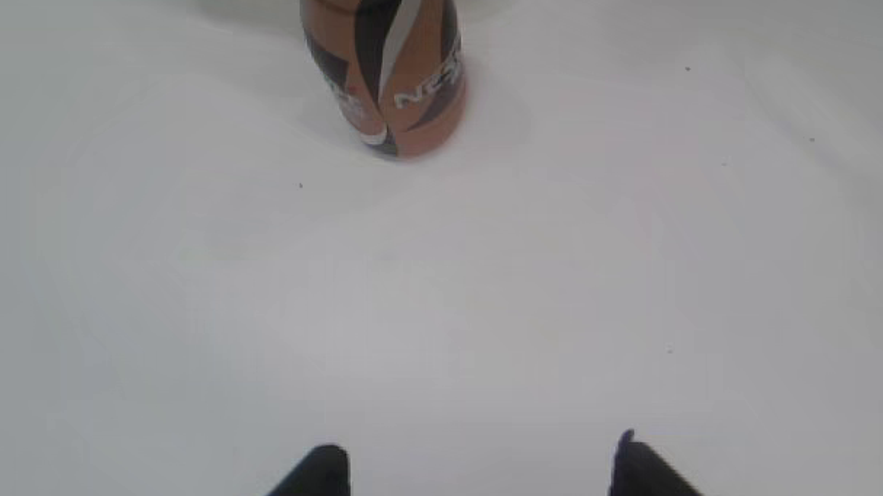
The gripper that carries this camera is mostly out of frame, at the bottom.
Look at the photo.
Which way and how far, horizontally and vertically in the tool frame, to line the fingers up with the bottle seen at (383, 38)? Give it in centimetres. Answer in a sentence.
Aligning the claw with the bottle seen at (383, 38) in the gripper's frame takes 3.1 centimetres to the left and 7.0 centimetres up.

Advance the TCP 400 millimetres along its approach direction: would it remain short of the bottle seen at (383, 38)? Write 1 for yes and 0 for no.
0

